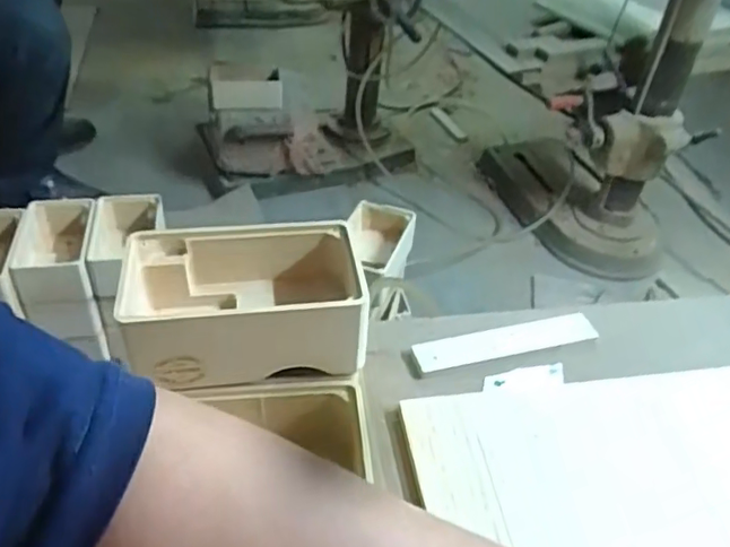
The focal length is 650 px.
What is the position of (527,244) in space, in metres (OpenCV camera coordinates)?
(0.300, -0.053, 1.200)

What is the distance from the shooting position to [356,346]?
34.7cm

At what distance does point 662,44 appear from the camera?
3.167 feet

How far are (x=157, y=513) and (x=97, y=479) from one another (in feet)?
0.066

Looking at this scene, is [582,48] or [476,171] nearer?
[582,48]

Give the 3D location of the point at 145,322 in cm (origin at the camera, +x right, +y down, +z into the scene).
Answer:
(-10.6, 2.4, 31.4)

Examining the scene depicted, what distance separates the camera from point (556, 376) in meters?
0.446

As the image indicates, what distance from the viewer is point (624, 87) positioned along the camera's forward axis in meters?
1.038

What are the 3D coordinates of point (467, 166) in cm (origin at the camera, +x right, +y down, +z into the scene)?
(22.5, -23.5, 142.6)

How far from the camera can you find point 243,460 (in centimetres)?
20.7

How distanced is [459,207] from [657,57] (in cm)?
44.8

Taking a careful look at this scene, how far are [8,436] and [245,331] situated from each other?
155 millimetres

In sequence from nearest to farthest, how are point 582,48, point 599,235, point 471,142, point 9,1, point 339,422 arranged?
point 339,422
point 9,1
point 582,48
point 599,235
point 471,142

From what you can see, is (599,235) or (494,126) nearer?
(599,235)

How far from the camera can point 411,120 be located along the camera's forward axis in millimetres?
1557

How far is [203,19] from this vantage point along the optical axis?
188.2 cm

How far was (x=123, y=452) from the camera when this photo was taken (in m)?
0.197

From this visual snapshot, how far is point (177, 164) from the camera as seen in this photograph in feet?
4.127

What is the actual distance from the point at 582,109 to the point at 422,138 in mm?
503

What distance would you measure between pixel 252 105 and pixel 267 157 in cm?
9.8

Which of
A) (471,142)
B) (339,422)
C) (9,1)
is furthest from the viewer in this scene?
(471,142)

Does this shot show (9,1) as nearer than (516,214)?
Yes

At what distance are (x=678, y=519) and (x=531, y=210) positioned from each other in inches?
35.56
